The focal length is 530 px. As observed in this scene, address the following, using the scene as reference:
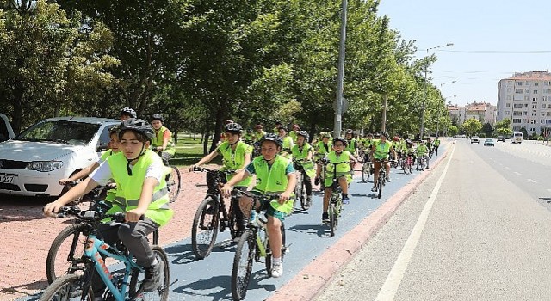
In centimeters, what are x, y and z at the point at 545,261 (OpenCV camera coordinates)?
(383, 158, 757)

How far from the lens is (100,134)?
10688 mm

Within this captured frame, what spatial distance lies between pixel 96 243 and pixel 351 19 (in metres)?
31.0

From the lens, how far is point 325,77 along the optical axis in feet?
93.2

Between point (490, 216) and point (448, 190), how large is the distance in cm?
597

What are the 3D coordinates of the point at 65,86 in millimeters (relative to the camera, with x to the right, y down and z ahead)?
(-5059, -1541, 12836)

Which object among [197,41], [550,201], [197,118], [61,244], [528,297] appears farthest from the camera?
[197,118]

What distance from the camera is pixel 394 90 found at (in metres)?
39.3

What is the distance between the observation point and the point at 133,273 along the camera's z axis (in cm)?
405

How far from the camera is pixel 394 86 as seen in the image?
3791 cm

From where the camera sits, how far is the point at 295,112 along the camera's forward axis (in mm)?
36281

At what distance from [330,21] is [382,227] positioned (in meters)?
22.3

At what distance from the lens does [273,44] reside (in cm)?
2325

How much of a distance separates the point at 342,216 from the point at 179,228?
3.73 metres

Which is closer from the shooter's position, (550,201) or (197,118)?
(550,201)

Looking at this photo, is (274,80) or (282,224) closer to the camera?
(282,224)

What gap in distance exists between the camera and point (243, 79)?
23328 millimetres

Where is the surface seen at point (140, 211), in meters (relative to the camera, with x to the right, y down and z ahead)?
(-0.91, 0.42, 3.61)

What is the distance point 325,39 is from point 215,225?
23.0m

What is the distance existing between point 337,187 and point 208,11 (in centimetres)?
1170

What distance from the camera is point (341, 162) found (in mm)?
9539

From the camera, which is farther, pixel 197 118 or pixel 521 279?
pixel 197 118

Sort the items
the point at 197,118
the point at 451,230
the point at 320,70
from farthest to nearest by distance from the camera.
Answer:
the point at 197,118, the point at 320,70, the point at 451,230
